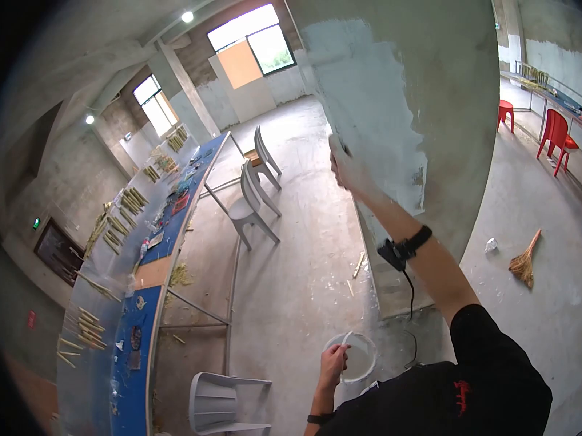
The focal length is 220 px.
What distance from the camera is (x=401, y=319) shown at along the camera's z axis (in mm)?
1323

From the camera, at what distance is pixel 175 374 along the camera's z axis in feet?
5.521

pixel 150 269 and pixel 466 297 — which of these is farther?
pixel 150 269

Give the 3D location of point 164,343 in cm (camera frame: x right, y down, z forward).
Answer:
(-150.6, 138.5, 196.6)

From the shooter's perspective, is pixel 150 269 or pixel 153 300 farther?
pixel 150 269

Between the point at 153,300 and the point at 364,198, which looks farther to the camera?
the point at 153,300

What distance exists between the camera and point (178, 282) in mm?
2554

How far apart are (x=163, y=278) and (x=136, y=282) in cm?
41.5

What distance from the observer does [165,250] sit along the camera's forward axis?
158.8cm

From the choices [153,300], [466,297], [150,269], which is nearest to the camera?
[466,297]

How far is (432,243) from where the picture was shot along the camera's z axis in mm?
327

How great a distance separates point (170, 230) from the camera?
1761mm

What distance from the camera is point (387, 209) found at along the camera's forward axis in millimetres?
356

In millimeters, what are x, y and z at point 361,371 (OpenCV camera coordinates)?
(234, 546, 628)

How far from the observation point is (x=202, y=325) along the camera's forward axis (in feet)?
6.582

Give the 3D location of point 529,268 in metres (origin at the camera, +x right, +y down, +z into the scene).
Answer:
(1.917, 0.379, 0.981)

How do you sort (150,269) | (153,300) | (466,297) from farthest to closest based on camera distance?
(150,269) > (153,300) > (466,297)

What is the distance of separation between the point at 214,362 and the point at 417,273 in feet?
6.341

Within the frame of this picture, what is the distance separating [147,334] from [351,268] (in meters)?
1.631

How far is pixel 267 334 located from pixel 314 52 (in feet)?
6.126

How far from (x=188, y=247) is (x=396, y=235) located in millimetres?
3105

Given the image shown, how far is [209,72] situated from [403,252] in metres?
6.992

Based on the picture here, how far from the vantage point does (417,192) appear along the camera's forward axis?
587 millimetres
